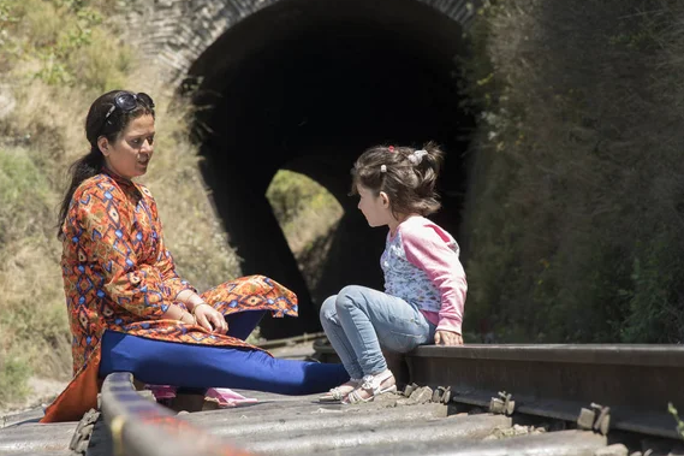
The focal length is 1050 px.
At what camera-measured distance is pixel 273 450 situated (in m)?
2.85

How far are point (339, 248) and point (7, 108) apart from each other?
58.3ft

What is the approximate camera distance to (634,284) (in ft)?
27.6

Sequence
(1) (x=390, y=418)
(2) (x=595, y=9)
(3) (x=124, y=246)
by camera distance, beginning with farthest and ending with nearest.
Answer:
(2) (x=595, y=9) → (3) (x=124, y=246) → (1) (x=390, y=418)

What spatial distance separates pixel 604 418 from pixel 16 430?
2180 millimetres

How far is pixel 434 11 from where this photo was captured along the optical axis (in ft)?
46.4

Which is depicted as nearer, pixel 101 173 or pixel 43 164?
pixel 101 173

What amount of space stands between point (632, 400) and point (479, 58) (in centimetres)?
1082

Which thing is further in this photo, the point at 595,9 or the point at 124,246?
the point at 595,9

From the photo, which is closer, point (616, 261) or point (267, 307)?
point (267, 307)

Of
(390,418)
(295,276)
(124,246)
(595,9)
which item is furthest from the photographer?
(295,276)

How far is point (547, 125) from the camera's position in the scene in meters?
10.6

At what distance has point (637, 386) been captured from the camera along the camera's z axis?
9.65 feet

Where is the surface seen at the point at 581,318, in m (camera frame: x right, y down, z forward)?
(2.06, 0.78, 9.05)

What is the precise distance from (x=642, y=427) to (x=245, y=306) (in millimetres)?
2396

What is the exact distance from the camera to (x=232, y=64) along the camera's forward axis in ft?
52.4

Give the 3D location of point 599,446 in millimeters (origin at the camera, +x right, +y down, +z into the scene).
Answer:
(652, 554, 2663)

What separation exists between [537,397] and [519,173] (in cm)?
800

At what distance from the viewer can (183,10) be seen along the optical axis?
573 inches

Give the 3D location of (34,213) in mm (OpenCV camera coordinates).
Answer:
(-3211, -150, 10945)

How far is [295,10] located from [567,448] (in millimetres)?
13079

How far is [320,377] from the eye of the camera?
15.7 ft

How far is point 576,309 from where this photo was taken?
9.16 metres
